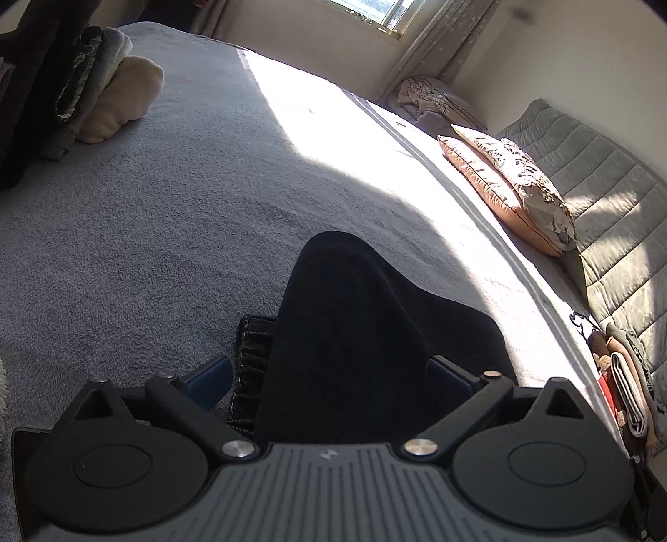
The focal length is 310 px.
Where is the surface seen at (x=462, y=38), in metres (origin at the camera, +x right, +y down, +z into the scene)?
(1.082, -1.966, 1.747)

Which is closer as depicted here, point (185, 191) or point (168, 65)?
point (185, 191)

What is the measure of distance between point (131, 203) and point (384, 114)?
1.36m

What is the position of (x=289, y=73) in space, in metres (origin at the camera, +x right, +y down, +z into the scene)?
(-0.157, -0.846, 1.044)

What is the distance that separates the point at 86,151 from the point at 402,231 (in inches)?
18.67

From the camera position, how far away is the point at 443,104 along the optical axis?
1680 millimetres

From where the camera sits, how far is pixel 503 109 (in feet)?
5.47

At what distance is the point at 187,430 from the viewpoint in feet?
0.21

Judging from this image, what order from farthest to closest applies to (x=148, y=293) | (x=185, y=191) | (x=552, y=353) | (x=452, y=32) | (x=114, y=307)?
(x=452, y=32) > (x=552, y=353) > (x=185, y=191) > (x=148, y=293) > (x=114, y=307)

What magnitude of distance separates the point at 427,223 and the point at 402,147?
491mm

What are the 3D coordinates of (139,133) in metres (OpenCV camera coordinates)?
(-0.265, -0.209, 0.338)

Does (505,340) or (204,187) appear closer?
(204,187)

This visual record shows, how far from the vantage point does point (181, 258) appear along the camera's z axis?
0.800 ft

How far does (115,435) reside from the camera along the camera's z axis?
0.06m

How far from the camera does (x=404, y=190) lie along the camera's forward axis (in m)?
0.63

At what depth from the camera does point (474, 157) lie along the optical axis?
3.604 ft

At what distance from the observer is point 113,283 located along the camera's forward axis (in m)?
0.19

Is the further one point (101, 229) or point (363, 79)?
point (363, 79)

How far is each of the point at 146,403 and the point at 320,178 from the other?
1.449 feet

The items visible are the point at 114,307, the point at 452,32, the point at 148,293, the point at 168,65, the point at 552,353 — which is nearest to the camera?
the point at 114,307

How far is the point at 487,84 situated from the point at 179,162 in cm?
253.9

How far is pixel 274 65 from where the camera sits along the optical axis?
3.496 ft

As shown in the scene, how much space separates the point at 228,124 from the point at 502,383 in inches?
21.32
